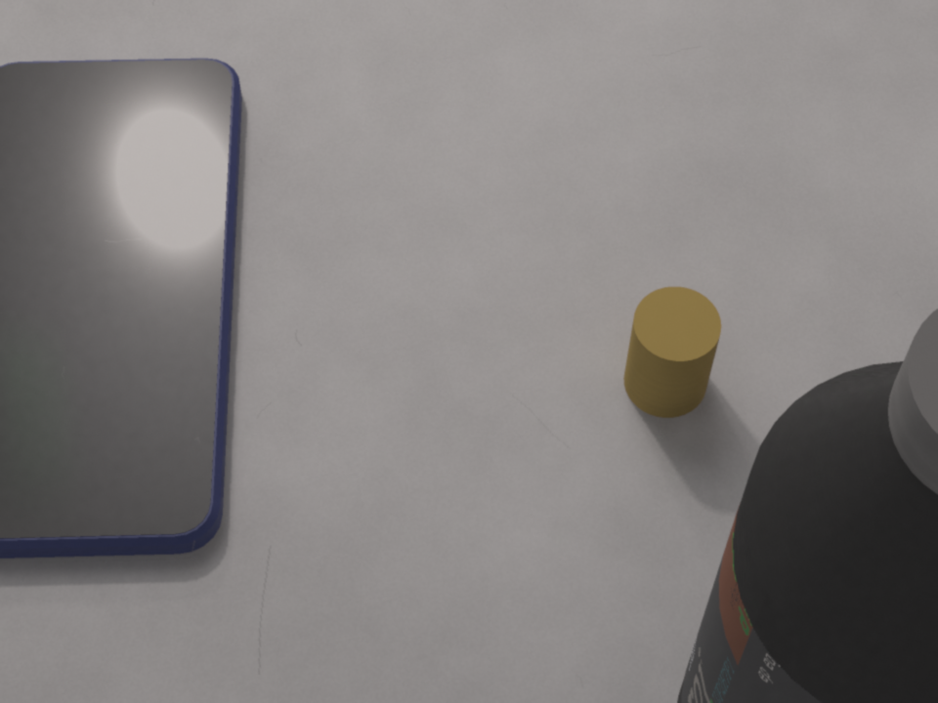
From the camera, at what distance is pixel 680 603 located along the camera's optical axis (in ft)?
1.298

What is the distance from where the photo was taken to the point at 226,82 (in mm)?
462

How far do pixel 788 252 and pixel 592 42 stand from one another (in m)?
0.084

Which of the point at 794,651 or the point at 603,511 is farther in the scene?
the point at 603,511

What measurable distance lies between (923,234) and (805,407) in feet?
0.570

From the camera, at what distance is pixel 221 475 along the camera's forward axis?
40.4 centimetres

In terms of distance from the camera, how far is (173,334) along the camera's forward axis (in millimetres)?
422

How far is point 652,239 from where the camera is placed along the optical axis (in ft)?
1.466

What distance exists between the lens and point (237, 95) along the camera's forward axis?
0.461 metres

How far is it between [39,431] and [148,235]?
0.194 feet

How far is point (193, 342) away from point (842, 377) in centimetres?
18.0

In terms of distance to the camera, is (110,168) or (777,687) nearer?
(777,687)

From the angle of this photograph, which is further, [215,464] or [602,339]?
[602,339]

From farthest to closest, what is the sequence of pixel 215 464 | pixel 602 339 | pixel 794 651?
pixel 602 339 > pixel 215 464 > pixel 794 651

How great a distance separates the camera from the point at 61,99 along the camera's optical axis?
1.504 ft

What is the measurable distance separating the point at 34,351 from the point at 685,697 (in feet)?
0.575

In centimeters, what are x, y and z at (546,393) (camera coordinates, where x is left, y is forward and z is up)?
(-1.9, 42.3, -1.0)

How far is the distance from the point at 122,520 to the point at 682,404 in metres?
0.134

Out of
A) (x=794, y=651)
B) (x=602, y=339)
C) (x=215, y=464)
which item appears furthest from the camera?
(x=602, y=339)

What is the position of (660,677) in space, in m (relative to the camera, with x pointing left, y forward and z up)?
(-0.042, 0.387, -0.072)

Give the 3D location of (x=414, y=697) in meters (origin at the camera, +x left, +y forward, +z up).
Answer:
(0.012, 0.384, -0.076)

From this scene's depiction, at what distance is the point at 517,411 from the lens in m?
0.421

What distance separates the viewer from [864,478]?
0.264m
